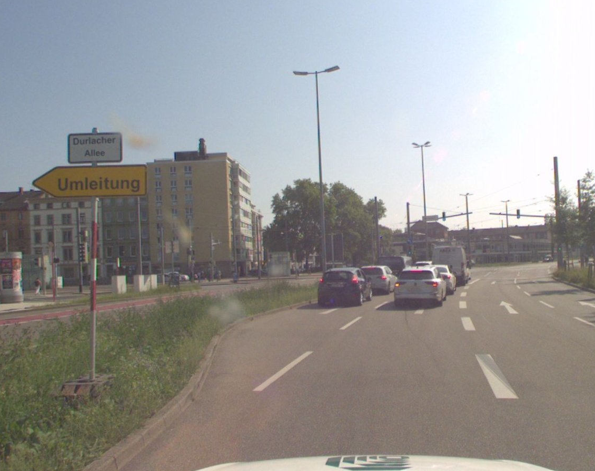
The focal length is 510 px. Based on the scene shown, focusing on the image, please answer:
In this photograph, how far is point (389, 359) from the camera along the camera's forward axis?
7948mm

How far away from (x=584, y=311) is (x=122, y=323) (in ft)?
42.2

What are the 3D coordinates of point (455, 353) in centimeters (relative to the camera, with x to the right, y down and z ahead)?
(270, 197, 828)

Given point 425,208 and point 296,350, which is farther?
point 425,208

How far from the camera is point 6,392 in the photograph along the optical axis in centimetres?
569

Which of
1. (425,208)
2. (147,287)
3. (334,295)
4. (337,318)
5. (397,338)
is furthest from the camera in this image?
(425,208)

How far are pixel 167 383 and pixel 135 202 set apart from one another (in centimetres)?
209

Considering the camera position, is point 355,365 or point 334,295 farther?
point 334,295

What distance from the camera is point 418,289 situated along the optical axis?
690 inches

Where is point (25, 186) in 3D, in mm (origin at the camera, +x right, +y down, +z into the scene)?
(-2838, -498, 5886)

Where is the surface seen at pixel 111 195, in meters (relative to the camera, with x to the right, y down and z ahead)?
(-1.96, -0.42, 5.88)

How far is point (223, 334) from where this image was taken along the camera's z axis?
11.3m

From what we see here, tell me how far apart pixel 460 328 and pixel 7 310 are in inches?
857

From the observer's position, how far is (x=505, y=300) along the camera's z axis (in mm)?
19150

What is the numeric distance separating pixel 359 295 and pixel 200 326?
9.03 meters

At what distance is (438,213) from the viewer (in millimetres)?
47629

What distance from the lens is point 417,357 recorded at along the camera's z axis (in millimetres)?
8169

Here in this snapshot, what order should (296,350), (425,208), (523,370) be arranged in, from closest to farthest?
(523,370), (296,350), (425,208)

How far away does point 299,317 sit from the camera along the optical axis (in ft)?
50.2

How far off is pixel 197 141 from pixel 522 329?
8.65 meters

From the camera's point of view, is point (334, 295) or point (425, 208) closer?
point (334, 295)

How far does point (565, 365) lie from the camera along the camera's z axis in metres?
7.02

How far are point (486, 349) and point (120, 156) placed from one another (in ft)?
21.5
